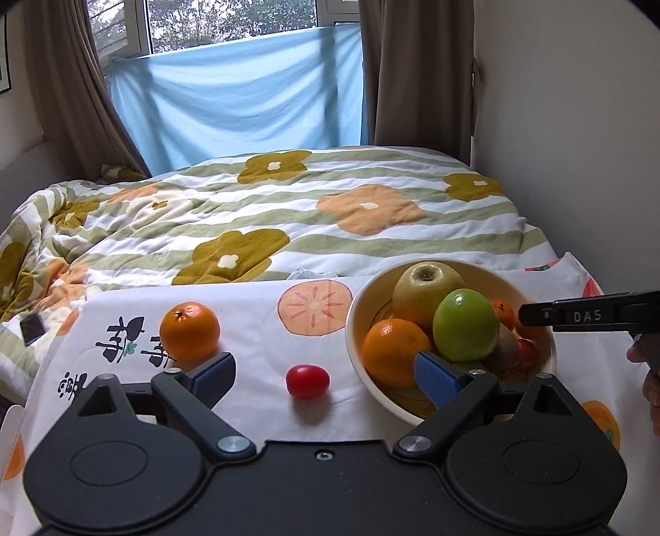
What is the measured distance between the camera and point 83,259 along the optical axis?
788 millimetres

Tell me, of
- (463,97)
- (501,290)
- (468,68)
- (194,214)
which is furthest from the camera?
(463,97)

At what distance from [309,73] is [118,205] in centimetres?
104.8

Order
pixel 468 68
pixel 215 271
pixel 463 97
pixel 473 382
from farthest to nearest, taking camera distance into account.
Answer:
pixel 463 97
pixel 468 68
pixel 215 271
pixel 473 382

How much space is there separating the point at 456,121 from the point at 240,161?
39.91 inches

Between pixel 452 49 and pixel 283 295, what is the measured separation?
4.551 feet

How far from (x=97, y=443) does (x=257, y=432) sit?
19.5cm

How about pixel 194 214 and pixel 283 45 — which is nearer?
pixel 194 214

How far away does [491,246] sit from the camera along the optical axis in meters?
0.671

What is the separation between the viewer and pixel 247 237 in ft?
2.502

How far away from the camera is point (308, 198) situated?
90.0 cm

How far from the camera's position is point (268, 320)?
319 millimetres

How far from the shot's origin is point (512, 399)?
0.084m

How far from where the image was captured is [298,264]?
2.158 feet

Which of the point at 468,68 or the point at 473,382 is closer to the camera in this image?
the point at 473,382

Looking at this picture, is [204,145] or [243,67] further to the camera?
[204,145]

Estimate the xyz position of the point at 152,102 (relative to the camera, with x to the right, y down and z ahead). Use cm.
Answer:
(-88.7, -95.1, 119.8)

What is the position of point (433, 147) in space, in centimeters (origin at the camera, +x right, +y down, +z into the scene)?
(53.4, -67.9, 133.4)

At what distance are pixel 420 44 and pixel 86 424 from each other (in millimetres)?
1497

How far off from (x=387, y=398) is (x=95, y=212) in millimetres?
1240

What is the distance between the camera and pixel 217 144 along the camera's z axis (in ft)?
4.613

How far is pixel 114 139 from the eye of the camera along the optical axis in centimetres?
120.2

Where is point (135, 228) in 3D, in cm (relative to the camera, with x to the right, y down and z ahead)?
(-63.0, -19.4, 87.6)
